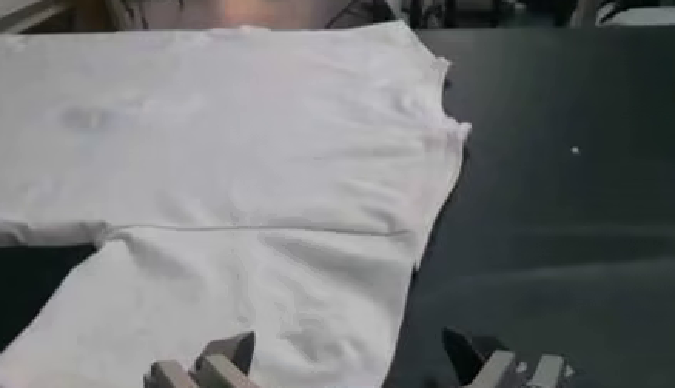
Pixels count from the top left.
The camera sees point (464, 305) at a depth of 0.27 m.
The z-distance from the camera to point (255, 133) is 0.44 m.
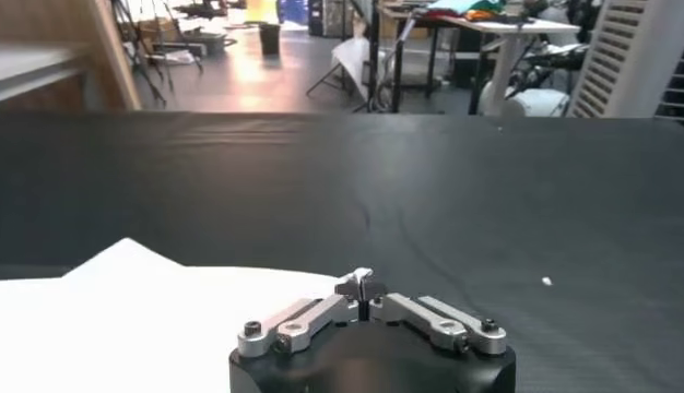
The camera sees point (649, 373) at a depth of 0.18 m.
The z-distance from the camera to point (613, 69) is 0.98 m.
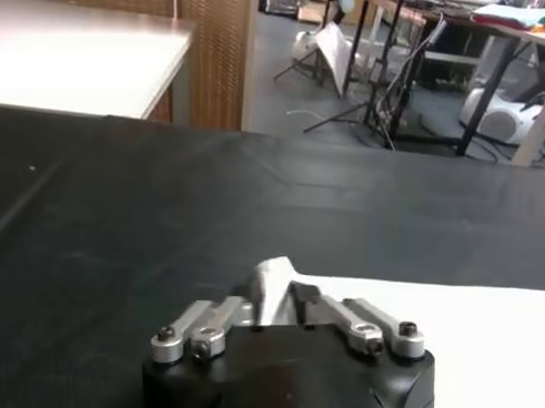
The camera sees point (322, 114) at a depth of 2.62 m.
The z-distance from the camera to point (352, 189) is 0.34 m.
